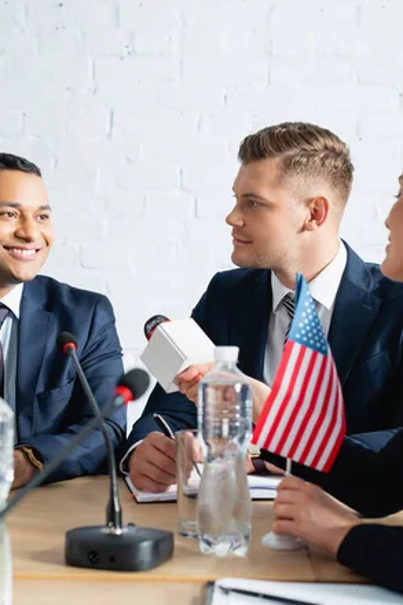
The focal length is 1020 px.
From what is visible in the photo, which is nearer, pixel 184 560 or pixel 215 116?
pixel 184 560

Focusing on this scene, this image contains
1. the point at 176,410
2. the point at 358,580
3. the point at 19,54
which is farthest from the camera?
the point at 19,54

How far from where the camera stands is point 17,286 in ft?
8.49

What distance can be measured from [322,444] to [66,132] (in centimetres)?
187

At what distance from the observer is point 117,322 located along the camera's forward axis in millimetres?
3299

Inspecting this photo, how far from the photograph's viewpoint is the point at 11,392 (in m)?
2.45

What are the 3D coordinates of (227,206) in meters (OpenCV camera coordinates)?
(0.08, -0.31, 3.29)

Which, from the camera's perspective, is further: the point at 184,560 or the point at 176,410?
the point at 176,410

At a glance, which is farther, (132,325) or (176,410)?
(132,325)

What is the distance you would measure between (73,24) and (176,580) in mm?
2315

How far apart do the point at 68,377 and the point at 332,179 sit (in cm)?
85

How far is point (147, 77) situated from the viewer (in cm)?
326

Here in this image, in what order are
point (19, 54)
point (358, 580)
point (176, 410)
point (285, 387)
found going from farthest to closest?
point (19, 54), point (176, 410), point (285, 387), point (358, 580)

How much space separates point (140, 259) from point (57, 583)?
6.66 feet

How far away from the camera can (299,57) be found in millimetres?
3280

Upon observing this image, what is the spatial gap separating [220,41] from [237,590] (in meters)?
2.34

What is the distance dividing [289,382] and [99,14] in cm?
197

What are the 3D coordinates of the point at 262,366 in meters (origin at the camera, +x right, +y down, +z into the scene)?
(0.15, 0.15, 2.45)

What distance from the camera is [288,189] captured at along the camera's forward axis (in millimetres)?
2582

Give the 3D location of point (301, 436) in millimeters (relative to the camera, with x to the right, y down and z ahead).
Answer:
(163, 218, 1664)

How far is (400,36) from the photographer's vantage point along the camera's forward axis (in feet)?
10.8

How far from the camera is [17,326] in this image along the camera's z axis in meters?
2.51

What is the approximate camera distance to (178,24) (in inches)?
129
